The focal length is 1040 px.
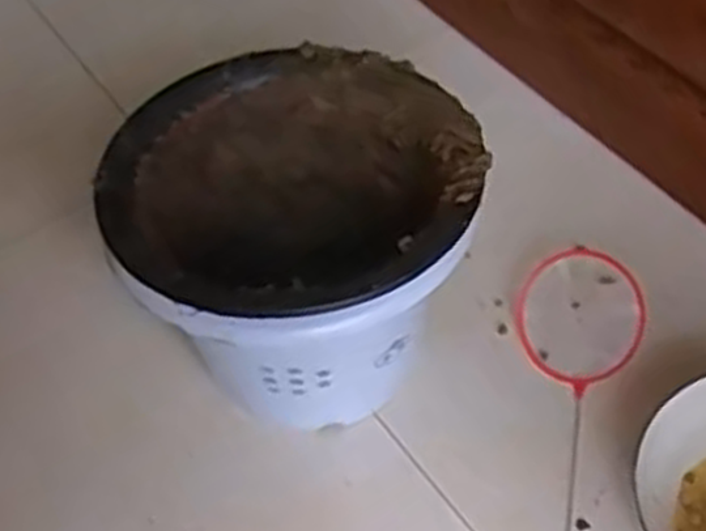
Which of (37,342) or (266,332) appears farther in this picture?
(37,342)

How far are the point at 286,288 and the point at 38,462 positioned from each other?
1.030ft

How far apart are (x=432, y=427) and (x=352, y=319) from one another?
213mm

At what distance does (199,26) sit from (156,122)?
0.489m

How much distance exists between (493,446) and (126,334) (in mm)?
346

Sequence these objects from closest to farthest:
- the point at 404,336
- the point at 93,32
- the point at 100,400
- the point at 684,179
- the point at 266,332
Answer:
the point at 266,332
the point at 404,336
the point at 100,400
the point at 684,179
the point at 93,32

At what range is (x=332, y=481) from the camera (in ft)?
2.751

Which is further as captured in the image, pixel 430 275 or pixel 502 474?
pixel 502 474

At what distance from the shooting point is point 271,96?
84.4 centimetres

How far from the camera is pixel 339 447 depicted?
85.8cm

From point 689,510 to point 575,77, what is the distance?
1.524 ft

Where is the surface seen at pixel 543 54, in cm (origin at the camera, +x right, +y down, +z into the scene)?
(20.0, -22.2, 107.2)

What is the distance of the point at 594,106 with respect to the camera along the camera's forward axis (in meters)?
1.043

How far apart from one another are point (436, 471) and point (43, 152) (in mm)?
549

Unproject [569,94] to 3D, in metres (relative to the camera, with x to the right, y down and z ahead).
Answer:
(0.227, -0.179, 1.070)

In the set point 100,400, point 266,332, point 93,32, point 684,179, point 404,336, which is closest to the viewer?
point 266,332

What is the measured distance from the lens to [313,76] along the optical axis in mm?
850

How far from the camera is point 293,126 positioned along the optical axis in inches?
34.74

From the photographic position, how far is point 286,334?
2.270 ft

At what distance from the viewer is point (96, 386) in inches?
36.21

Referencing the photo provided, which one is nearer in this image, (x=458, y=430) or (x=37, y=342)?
(x=458, y=430)

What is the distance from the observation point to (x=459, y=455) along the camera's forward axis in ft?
2.794

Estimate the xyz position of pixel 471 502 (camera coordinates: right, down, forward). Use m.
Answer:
(0.094, 0.187, 0.824)
